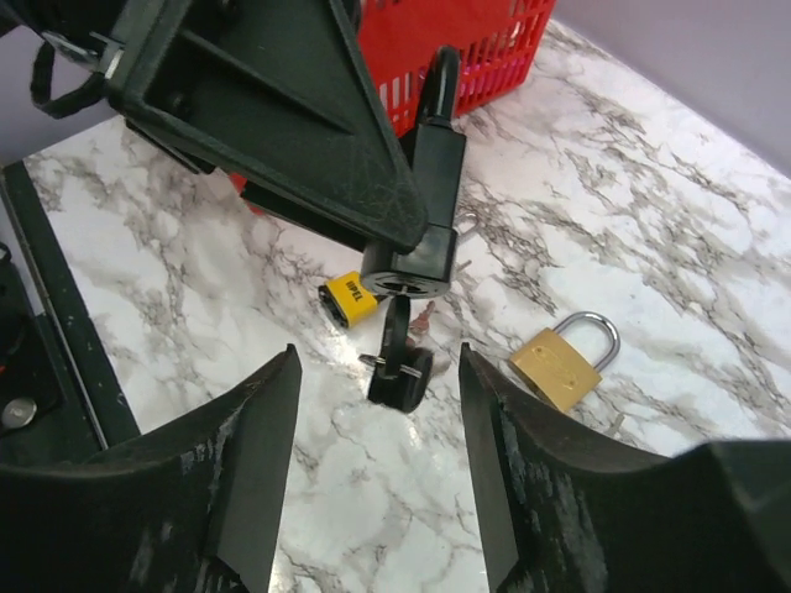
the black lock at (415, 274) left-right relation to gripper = Right
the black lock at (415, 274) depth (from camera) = 6 inches
